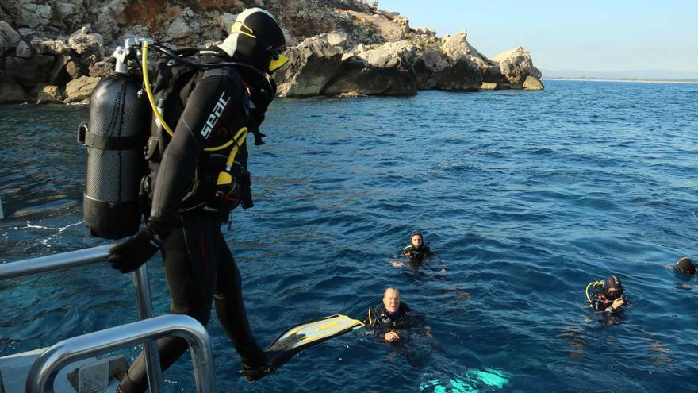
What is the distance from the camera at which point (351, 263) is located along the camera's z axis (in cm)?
1000

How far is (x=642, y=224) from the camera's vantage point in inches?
506

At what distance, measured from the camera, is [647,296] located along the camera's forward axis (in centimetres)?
901

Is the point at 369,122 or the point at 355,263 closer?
the point at 355,263

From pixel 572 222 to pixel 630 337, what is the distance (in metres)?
5.70

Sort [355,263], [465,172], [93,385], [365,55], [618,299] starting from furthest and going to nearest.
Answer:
1. [365,55]
2. [465,172]
3. [355,263]
4. [618,299]
5. [93,385]

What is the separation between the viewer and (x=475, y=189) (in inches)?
624

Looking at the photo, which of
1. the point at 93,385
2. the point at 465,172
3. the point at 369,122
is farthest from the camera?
the point at 369,122

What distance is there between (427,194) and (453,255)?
466 centimetres

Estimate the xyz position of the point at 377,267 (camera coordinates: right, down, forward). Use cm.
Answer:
(53, 132, 989)

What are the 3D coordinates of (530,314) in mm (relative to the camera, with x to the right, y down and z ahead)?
(2797, 1824, 8164)

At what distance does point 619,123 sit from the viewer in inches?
1395

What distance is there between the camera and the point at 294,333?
437cm

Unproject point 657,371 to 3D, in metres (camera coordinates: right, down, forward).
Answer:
(3.88, 2.21, 6.67)

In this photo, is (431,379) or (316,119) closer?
(431,379)

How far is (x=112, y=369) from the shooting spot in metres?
3.32

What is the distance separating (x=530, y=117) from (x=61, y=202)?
1242 inches

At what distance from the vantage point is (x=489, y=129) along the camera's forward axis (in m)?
29.9

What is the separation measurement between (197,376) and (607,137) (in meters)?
29.8

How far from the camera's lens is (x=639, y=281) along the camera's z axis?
380 inches

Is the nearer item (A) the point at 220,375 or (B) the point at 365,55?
(A) the point at 220,375

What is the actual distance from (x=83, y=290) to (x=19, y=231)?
361cm

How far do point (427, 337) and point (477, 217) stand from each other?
6.32 meters
